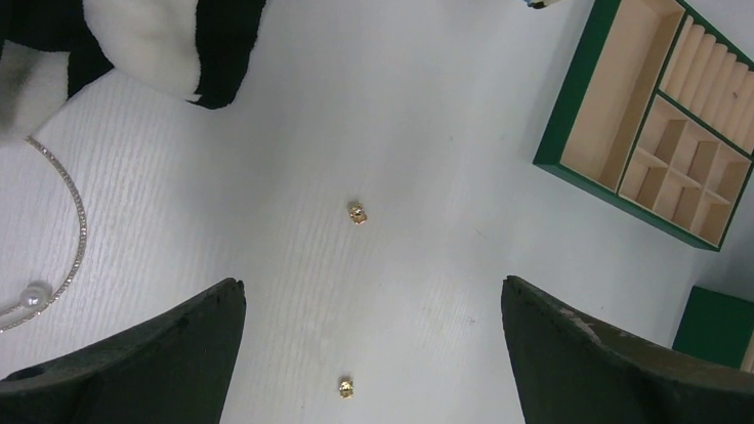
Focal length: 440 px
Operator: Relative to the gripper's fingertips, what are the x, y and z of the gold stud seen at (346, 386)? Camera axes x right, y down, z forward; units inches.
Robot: (-0.7, 3.5, 6.1)
